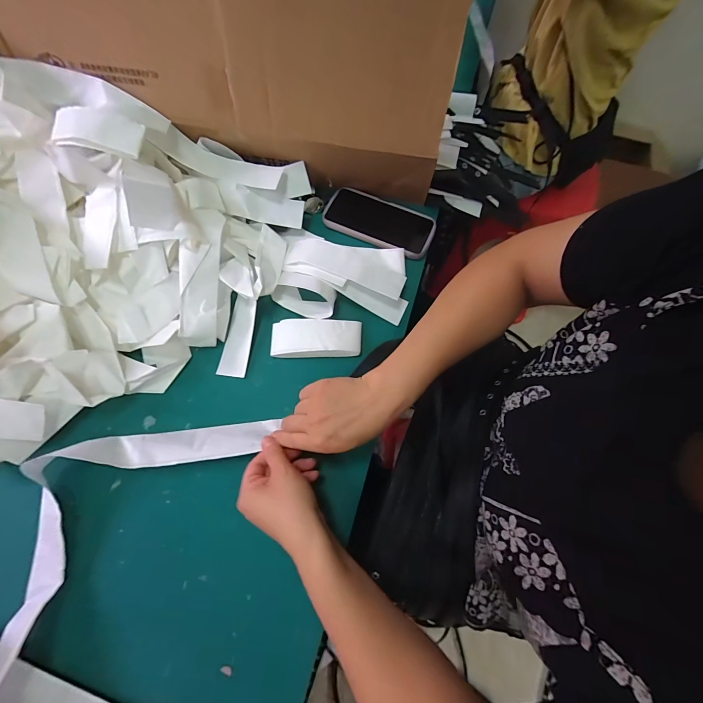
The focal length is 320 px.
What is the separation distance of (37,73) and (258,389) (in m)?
0.51

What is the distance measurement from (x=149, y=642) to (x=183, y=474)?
0.509 feet

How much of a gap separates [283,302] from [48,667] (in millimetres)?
438

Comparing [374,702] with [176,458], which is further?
[176,458]

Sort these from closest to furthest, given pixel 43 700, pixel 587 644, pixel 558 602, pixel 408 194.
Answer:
pixel 587 644 → pixel 558 602 → pixel 43 700 → pixel 408 194

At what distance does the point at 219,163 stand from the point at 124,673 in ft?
2.00

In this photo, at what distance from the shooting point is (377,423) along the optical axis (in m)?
0.32

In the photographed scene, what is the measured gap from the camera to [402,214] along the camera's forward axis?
0.51 m

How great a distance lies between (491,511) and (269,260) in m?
0.40

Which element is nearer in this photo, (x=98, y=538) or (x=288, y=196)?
(x=98, y=538)

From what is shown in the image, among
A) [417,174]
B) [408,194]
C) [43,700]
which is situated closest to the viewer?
[43,700]

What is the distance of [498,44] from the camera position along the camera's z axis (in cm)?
81.4

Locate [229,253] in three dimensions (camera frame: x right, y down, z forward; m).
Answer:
(-0.169, -0.136, 0.442)

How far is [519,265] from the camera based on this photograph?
0.31 m

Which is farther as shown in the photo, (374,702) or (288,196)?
(288,196)

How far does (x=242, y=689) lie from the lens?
0.31 m

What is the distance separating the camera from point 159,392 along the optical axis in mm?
406

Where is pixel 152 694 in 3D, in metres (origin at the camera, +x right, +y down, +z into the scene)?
(-0.188, 0.323, 0.301)

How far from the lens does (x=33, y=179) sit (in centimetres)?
41.9

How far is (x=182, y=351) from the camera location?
1.395 feet

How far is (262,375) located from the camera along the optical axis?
417mm

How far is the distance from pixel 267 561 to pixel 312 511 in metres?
0.10

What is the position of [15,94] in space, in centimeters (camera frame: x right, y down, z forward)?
(-46.0, -35.1, 43.6)
